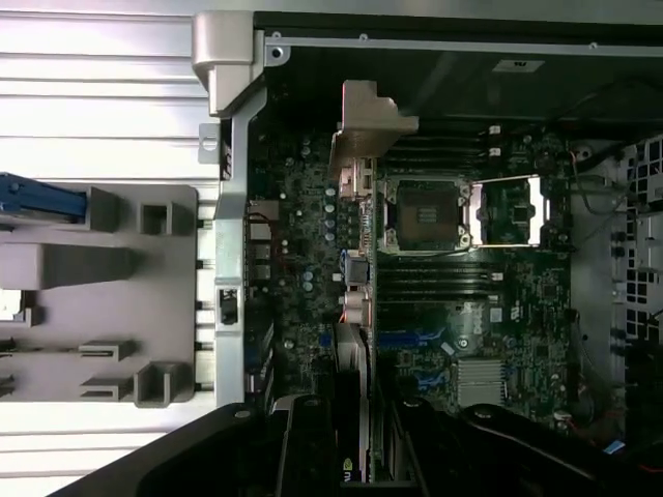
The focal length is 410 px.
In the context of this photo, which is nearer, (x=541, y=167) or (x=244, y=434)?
(x=244, y=434)

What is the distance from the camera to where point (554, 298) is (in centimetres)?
39.1

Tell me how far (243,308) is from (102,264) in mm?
177

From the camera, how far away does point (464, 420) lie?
0.332ft

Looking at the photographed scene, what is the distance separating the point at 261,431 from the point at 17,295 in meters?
0.377

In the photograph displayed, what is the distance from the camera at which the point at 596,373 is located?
0.397 m

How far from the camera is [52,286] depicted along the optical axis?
0.260 m

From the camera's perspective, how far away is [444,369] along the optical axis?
1.266 ft

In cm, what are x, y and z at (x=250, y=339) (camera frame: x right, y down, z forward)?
(-5.3, 5.7, 26.9)

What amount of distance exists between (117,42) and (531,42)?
37.0 centimetres

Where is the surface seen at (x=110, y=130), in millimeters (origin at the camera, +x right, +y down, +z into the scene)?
(-214, -119, 393)

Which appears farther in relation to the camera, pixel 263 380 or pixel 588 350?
pixel 588 350

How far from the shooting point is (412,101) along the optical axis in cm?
35.0

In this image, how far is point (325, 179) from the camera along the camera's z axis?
1.248 ft

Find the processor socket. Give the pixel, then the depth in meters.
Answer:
[425,212], 0.384 meters

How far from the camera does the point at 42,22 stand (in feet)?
1.284

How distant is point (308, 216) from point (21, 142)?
0.948 ft

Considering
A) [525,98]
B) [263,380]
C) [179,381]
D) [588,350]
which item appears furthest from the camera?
[588,350]
